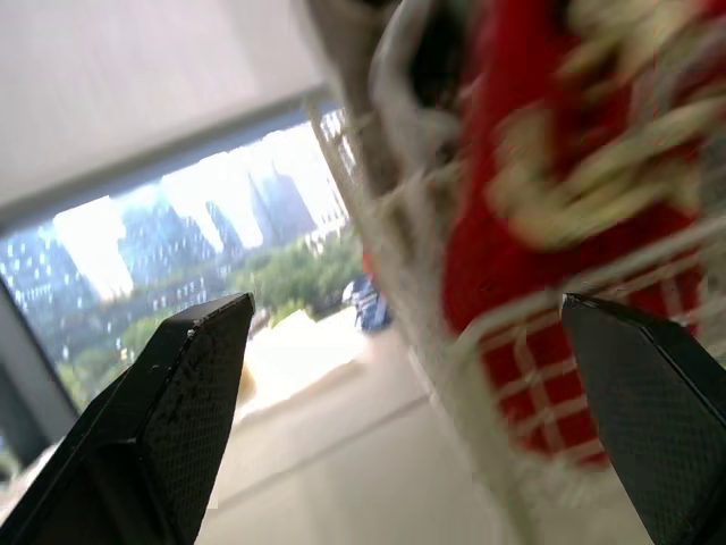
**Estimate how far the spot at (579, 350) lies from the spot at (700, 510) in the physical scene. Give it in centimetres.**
In the real scene, the spot at (700, 510) and the spot at (579, 350) are separated by 4.0cm, point to point.

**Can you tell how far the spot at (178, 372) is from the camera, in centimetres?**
In this image, the depth of the spot at (178, 372) is roughly 6.7cm.

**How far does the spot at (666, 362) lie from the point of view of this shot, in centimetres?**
The estimated depth of the spot at (666, 362) from the camera is 6.8cm.

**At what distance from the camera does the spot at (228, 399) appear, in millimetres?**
Measured from the camera, the spot at (228, 399) is 87mm away.

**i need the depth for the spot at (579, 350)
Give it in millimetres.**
The spot at (579, 350) appears at a camera distance of 99mm.

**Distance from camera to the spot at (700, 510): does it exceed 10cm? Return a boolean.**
false

